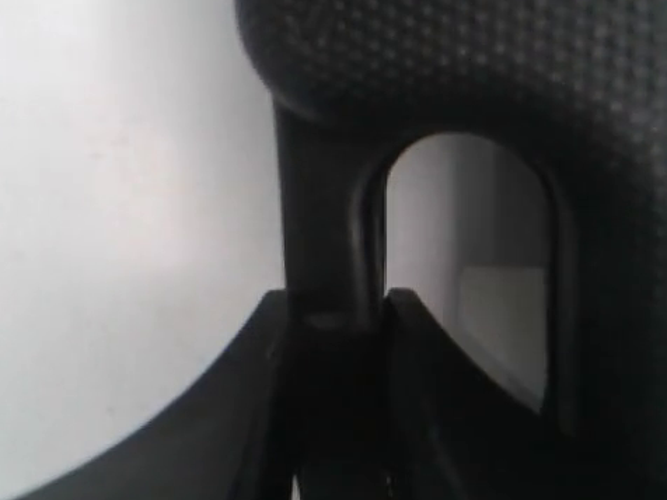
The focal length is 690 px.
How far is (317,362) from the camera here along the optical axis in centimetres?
10.5

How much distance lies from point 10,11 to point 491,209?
0.10 m

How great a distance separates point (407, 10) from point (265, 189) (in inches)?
2.63

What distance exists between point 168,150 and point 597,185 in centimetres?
9.0

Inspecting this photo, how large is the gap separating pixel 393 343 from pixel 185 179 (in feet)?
0.21

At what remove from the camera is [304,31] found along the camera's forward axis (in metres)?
0.08

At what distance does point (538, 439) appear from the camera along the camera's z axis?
73mm

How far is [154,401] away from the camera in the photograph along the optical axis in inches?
6.29

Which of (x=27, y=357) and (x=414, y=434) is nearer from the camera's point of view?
(x=414, y=434)

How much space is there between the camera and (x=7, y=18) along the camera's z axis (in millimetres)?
139

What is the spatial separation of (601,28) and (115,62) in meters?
0.10

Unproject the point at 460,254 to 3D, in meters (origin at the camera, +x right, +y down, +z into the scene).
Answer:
(0.025, 0.001, 0.135)

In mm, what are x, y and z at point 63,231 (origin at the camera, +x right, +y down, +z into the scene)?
(-59, -4, 152)

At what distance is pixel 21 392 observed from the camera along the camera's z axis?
167 mm

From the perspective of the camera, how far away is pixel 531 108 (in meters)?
0.08

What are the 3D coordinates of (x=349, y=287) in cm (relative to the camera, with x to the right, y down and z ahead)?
(0.2, 0.6, 10.3)

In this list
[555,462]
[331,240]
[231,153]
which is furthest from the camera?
[231,153]

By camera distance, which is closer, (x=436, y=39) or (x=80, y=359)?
(x=436, y=39)

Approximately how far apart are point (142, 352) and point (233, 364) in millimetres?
72

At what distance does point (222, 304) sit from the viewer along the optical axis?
14.9 cm

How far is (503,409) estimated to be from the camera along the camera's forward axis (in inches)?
3.13

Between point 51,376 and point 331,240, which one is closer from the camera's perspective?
point 331,240

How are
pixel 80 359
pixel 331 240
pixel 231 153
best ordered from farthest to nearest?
pixel 80 359, pixel 231 153, pixel 331 240
